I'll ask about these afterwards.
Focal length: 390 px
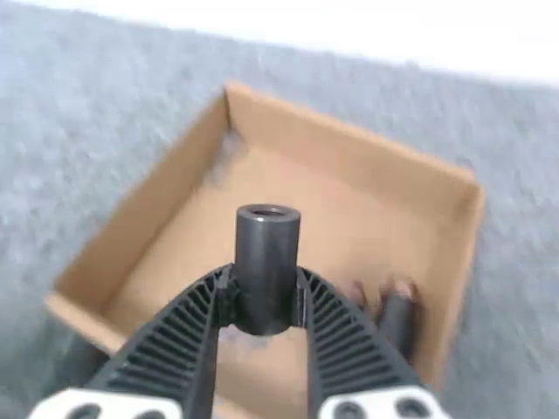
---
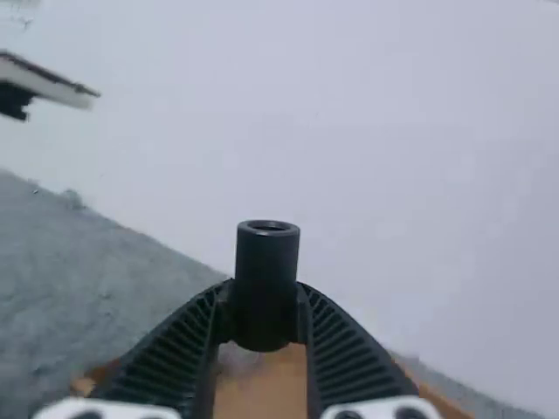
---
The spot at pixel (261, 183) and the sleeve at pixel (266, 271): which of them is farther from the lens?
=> the spot at pixel (261, 183)
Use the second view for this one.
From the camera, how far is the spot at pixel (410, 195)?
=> 0.37 metres
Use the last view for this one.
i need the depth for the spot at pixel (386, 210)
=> 0.38 metres
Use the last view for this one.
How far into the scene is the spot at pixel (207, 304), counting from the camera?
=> 0.11 metres
